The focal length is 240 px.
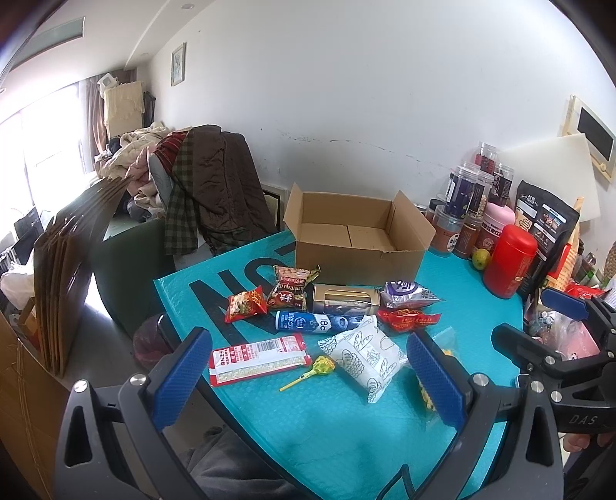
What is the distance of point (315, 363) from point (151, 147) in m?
1.61

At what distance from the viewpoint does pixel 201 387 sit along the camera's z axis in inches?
9.95

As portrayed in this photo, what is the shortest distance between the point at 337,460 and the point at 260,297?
254mm

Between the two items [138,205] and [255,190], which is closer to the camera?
[255,190]

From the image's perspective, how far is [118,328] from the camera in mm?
1006

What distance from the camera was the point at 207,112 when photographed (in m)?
1.27

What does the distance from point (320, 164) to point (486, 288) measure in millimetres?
759

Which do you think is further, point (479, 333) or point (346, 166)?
point (346, 166)

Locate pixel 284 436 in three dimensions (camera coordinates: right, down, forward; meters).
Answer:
(-0.026, 0.197, 0.210)

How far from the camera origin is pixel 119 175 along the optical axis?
4.152 feet

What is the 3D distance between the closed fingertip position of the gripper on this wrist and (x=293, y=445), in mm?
185

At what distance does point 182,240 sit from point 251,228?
325 mm

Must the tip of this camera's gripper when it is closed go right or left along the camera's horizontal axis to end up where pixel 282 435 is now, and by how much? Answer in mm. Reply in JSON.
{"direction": "left", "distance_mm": 27}

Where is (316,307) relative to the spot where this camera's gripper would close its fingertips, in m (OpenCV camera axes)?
(0.014, 0.036, 0.213)

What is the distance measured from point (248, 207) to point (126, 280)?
26.48 inches

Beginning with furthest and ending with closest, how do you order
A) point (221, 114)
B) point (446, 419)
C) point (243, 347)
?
1. point (221, 114)
2. point (243, 347)
3. point (446, 419)

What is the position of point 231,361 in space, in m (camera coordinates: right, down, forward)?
(-0.098, 0.133, 0.278)

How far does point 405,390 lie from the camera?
260 mm

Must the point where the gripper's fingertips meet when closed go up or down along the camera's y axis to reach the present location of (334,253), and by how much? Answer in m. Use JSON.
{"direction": "up", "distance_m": 0.046}

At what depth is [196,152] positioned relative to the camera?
2.484 feet

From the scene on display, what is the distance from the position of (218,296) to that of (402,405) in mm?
329

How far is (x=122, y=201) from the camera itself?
1303mm

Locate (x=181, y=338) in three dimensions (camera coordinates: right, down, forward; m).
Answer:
(-0.181, 0.113, 0.294)

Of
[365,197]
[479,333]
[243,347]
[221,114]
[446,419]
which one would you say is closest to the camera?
[446,419]

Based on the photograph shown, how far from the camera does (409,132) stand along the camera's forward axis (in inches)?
24.60

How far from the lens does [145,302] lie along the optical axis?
94.0cm
